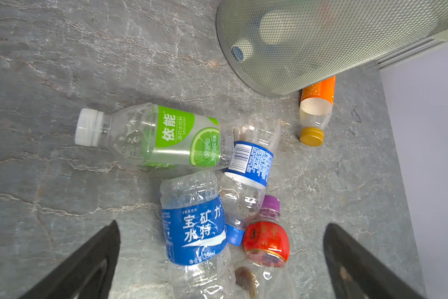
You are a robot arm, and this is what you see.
[request] To crop this photo so the blue cap seen at 235,233 is cut out but the orange bottle seen at 316,107 stays in, which side should be trimmed: left or right?
[reply] Left.
[request] Which side of the blue cap seen at 235,233, right or left in the camera view, faces away from the orange bottle seen at 316,107?
[reply] Left.
[request] With y measured downward from the top of the image, whose center has the higher y number, the blue cap seen at 235,233 or the orange bottle seen at 316,107?
[reply] The blue cap.
[request] Would a rightward sideways sweep of the gripper, in the camera's view, be the direction that could clip the small red-labelled bottle seen at 266,244?
[reply] Yes.
[request] Rebuilding this photo as paper cutout layers, should the orange bottle seen at 316,107 be placed behind the blue cap seen at 235,233?
[reply] Yes.
[request] Starting a slow downward pan at the top of the picture, which would a viewer see before the other: the orange bottle seen at 316,107 or the blue cap seen at 235,233?
[reply] The orange bottle.
